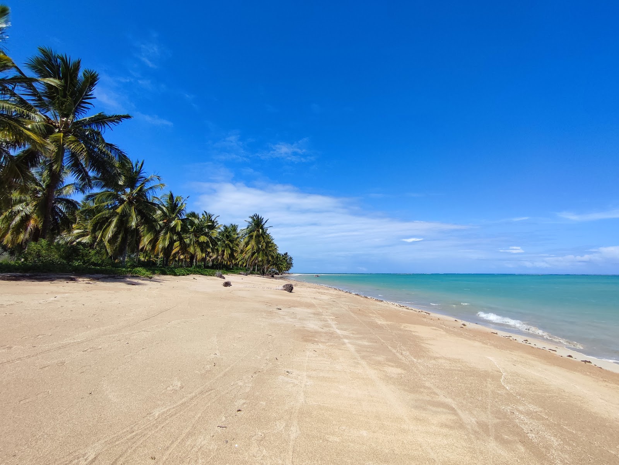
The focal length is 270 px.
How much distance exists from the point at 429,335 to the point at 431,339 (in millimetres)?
785

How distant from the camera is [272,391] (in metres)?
4.20

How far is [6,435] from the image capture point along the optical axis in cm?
257

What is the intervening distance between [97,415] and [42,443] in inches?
22.1

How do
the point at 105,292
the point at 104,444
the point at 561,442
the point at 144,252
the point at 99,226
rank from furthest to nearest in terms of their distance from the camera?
1. the point at 144,252
2. the point at 99,226
3. the point at 105,292
4. the point at 561,442
5. the point at 104,444

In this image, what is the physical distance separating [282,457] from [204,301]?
942cm

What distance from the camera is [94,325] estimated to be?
19.8ft

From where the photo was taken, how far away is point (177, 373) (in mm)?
4383

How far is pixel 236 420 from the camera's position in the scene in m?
3.33

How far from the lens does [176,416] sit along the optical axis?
3.24 m

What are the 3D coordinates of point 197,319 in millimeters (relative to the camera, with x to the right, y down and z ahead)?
(-3324, 2568, 8016)

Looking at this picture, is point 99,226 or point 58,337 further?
point 99,226

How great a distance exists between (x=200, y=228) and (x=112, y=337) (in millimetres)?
38157

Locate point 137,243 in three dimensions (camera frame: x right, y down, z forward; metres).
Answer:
(-15.84, 1.05, 24.91)

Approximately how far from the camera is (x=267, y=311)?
440 inches

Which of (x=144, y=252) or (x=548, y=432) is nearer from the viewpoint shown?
(x=548, y=432)

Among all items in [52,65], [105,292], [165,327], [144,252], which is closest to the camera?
[165,327]

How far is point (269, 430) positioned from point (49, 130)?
18.9 meters

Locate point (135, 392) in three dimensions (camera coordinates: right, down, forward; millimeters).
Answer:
(-2355, 2161, 3670)

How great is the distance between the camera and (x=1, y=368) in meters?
3.73

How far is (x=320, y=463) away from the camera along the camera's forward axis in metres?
2.75

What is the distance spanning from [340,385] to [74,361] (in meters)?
4.30

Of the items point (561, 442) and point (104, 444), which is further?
point (561, 442)
